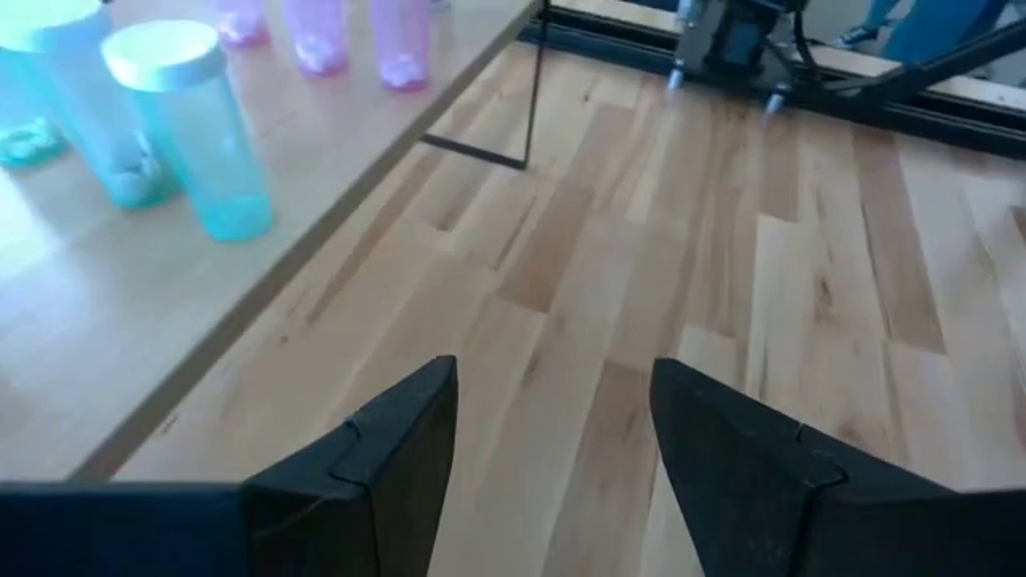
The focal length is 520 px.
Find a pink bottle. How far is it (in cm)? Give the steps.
Pixel: (411, 47)
Endpoints: (375, 45), (428, 45)
Apparent size = 428 - 375 = 53 px
Actual size: about 2.3 cm
Depth = focal length * actual size / apparent size = 520 * 2.3 / 53 = 22.6 cm
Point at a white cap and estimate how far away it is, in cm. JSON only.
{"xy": [165, 56], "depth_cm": 12.7}
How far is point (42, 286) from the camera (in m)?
0.155
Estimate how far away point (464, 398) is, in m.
0.303
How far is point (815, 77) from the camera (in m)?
0.535
